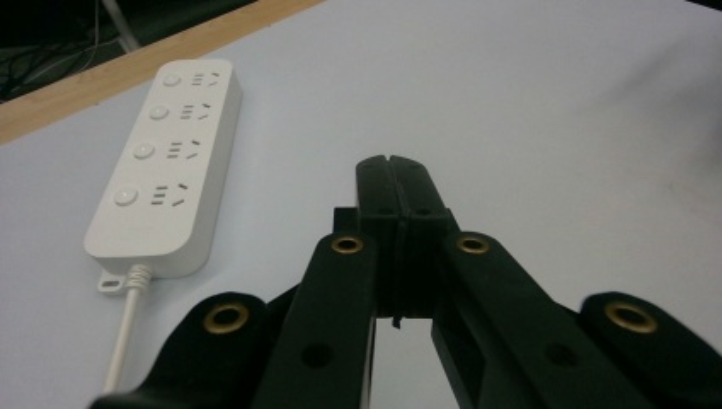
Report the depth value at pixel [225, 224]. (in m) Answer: ~0.274 m
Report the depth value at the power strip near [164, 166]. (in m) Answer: ~0.264 m
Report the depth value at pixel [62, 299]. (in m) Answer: ~0.239 m
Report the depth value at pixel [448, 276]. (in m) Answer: ~0.075 m
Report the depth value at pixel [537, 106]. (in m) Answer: ~0.343 m
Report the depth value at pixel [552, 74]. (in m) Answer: ~0.371 m
